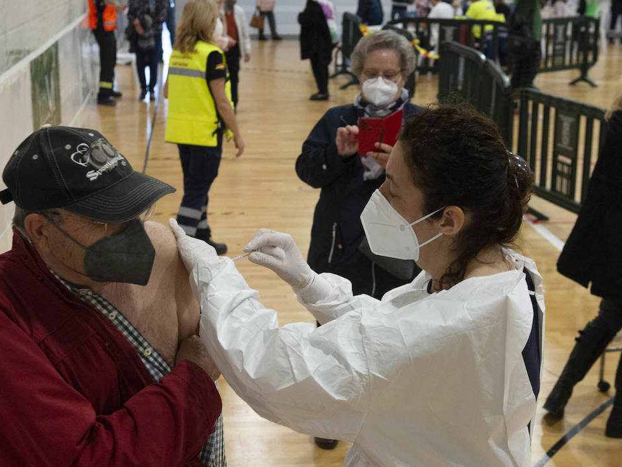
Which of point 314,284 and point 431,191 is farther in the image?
point 314,284

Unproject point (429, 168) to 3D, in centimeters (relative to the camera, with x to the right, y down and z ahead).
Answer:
(22, -12, 151)

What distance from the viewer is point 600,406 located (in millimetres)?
3896

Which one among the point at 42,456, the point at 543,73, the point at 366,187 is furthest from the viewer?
the point at 543,73

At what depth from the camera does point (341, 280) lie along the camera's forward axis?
191 cm

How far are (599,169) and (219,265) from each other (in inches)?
95.1

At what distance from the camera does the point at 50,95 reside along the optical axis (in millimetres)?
7687

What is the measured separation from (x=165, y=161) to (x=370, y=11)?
762 cm

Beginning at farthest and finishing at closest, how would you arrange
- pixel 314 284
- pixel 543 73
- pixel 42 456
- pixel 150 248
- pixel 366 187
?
pixel 543 73 → pixel 366 187 → pixel 314 284 → pixel 150 248 → pixel 42 456

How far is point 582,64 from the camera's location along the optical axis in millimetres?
13751

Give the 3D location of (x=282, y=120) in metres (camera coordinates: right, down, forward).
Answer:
(-0.39, -1.51, 10.74)

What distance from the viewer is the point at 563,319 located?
483 centimetres

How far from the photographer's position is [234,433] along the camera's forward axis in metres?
3.59

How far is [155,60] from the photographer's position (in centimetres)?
1158

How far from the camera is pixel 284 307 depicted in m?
4.85

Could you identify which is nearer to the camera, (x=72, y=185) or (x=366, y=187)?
(x=72, y=185)

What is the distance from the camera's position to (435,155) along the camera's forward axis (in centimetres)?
149

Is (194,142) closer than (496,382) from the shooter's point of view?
No

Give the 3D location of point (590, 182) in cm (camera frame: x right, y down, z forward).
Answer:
(126, -23, 358)

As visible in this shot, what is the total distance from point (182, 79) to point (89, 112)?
19.3 ft

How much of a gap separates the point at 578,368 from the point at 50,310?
9.66ft

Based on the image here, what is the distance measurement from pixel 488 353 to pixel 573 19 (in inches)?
510

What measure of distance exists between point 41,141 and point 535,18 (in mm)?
11627
